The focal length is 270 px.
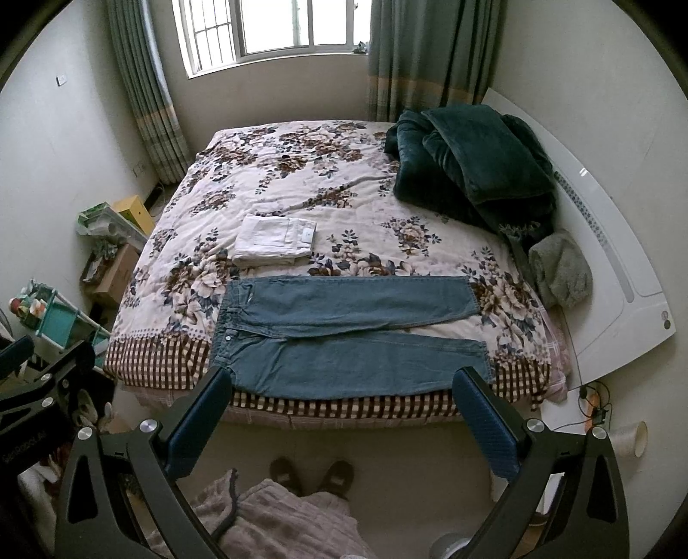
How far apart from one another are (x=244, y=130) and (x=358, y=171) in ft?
3.559

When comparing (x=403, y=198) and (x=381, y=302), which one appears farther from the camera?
(x=403, y=198)

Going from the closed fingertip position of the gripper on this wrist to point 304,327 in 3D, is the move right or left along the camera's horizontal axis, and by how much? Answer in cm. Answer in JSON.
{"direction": "left", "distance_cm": 12.7}

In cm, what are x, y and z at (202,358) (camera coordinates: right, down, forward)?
(-48.0, 23.1, 80.2)

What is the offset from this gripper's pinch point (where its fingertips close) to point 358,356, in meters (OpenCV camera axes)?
(0.052, 0.174, 0.707)

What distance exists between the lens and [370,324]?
888mm

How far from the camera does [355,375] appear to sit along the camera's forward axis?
2.626 ft

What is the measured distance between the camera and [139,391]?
0.776 m

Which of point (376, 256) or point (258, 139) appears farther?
point (258, 139)

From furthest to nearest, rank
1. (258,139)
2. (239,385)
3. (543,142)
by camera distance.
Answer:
(258,139) → (543,142) → (239,385)

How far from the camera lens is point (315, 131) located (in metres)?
1.612

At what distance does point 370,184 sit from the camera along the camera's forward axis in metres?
1.299

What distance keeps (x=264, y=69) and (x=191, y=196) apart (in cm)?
124.1

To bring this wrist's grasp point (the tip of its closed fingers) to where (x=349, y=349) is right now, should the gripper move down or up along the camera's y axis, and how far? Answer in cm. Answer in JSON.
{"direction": "down", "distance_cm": 15.4}

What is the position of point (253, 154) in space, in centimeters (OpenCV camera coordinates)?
(-57.4, -88.3, 147.8)

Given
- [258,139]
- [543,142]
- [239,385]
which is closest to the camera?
[239,385]

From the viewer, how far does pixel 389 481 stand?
3.319 feet

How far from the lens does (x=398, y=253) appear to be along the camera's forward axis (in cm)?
106.8

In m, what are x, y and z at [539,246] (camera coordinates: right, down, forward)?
(0.849, -0.193, 0.899)

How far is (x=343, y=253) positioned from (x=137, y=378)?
98.3 cm

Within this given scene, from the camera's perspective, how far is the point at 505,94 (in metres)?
1.200

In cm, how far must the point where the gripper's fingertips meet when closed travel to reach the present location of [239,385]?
74.0

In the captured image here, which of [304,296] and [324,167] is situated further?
[324,167]

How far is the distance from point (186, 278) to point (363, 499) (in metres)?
1.285

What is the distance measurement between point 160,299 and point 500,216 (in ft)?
4.961

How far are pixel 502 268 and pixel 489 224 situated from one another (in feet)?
0.682

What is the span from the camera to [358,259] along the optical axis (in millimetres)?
1046
